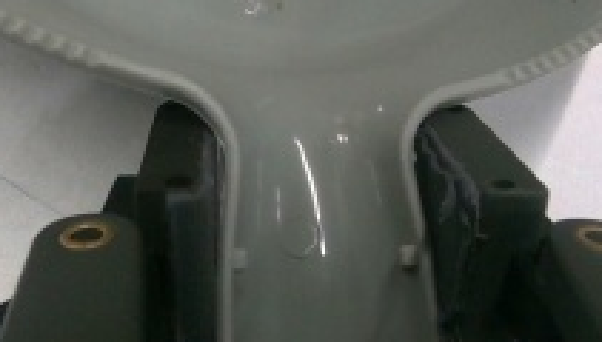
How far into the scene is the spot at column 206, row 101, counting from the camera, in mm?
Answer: 93 millimetres
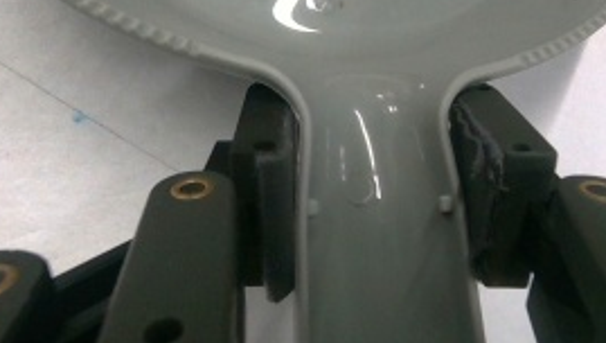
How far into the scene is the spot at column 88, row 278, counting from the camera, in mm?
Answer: 72 millimetres
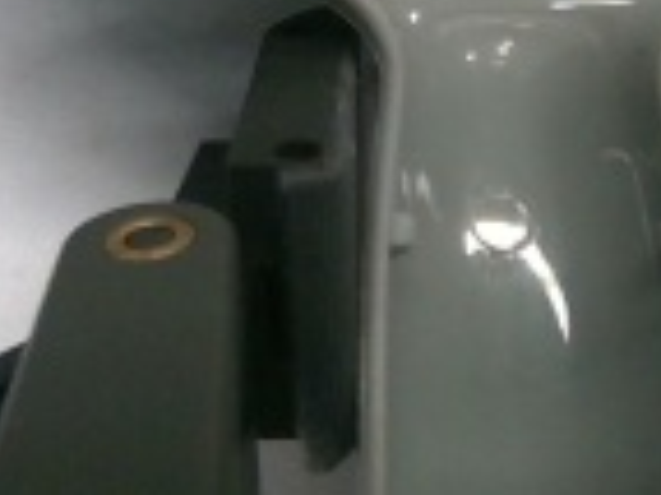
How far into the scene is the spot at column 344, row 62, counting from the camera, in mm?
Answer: 93 millimetres
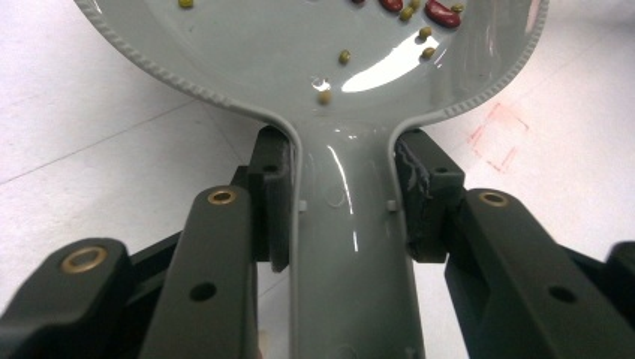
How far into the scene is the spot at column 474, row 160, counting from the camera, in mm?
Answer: 178 millimetres
